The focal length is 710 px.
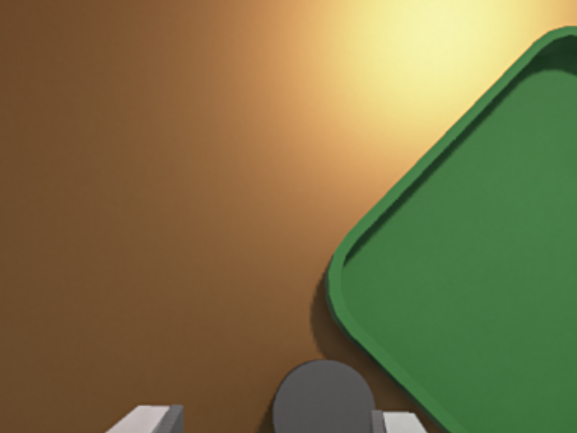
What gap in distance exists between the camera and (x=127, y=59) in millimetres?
292

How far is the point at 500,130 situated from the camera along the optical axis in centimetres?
28.6

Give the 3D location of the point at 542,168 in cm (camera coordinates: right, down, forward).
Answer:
(10.5, -1.9, 28.3)

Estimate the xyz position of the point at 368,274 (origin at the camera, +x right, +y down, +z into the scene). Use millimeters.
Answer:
(31, 23, 274)

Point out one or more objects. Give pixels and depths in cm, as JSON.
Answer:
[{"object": "tray", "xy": [561, 267], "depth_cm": 27.6}, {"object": "cap", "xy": [323, 412], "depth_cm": 23.8}]

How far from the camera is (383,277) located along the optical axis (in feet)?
0.898

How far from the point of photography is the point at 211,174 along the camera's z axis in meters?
0.283

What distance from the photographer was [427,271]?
274 millimetres

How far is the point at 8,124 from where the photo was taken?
0.937 feet

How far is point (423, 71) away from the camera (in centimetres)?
29.3

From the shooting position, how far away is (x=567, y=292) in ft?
0.898
